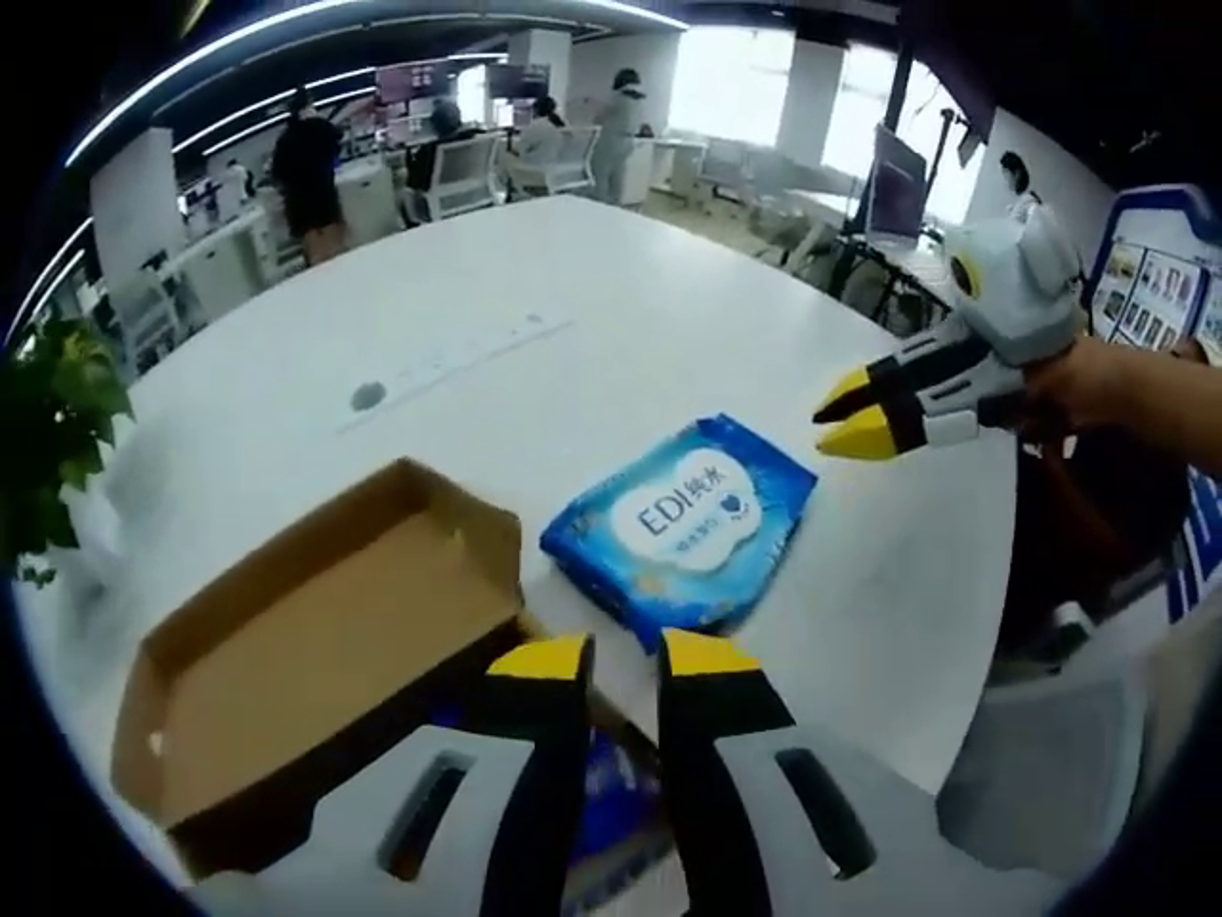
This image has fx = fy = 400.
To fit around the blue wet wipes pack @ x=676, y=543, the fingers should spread 0.118 metres.
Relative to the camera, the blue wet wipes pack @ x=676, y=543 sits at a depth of 0.233 metres.
